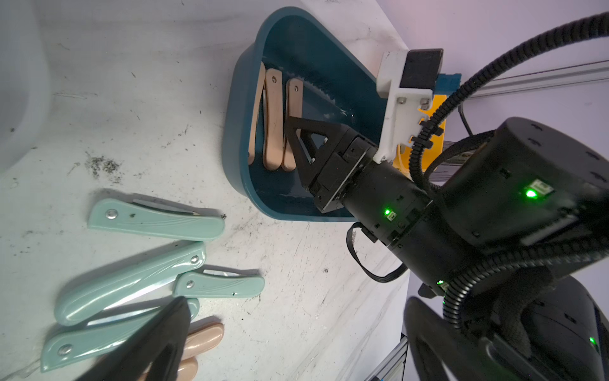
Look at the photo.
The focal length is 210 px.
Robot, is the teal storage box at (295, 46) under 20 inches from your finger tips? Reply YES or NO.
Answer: YES.
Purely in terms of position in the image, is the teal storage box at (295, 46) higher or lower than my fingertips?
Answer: Higher.
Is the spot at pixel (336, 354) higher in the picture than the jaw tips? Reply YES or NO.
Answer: NO.
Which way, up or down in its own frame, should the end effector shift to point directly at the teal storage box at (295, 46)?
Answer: Up.
